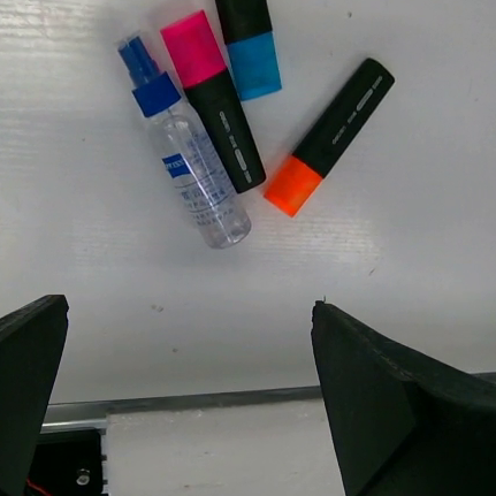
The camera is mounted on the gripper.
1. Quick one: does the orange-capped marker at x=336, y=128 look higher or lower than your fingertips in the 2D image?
higher
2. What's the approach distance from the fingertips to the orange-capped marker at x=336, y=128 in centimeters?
15.5
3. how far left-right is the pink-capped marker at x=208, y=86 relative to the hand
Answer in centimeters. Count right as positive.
+0.7
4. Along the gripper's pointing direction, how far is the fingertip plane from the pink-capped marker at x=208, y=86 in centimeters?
15.1
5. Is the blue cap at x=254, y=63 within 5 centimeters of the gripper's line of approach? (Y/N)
Y
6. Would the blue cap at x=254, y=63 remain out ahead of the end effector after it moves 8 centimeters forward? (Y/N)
Y
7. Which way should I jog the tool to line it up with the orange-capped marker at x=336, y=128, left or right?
right
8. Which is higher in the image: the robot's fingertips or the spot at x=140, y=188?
the spot at x=140, y=188
